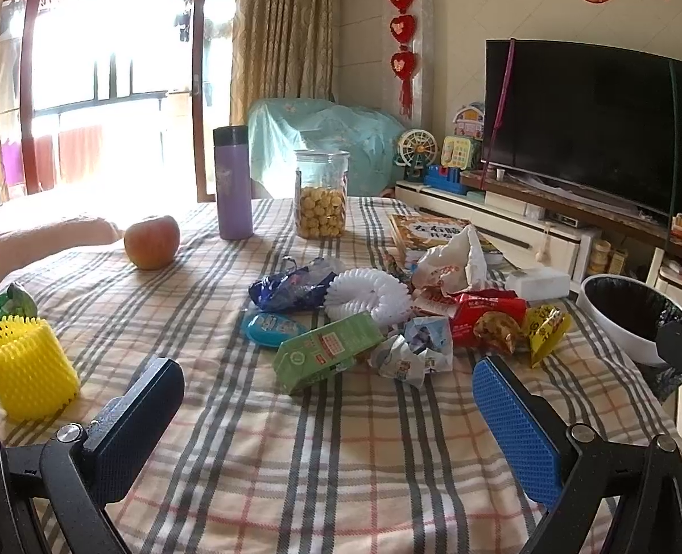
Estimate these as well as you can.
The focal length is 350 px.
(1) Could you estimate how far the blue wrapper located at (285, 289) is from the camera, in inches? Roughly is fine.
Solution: around 14 in
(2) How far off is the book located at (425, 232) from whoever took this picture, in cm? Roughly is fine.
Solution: around 57 cm
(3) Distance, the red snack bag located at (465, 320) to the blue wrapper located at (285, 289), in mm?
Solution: around 178 mm
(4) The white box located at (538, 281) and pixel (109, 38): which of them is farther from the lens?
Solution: pixel (109, 38)
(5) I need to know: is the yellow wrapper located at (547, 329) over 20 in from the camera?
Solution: no
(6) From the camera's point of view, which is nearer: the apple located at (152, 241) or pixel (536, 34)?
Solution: the apple located at (152, 241)
